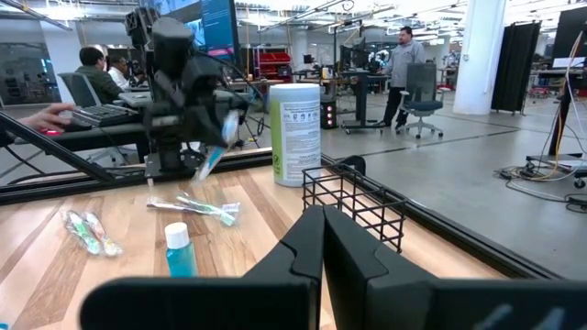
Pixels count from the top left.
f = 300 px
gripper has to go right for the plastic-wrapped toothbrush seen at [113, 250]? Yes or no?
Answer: no
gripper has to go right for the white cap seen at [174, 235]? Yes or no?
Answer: no
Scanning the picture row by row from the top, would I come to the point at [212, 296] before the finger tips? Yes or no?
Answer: no
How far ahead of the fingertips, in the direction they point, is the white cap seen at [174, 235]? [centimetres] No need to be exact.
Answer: 15
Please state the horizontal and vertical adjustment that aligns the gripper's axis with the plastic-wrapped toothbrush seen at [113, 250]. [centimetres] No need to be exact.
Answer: left 27 / down 21
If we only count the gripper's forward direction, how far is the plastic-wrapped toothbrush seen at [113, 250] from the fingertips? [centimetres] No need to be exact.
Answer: 25
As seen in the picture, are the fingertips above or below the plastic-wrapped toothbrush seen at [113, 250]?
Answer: above
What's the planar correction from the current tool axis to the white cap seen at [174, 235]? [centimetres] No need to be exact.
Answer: left 13 / down 11
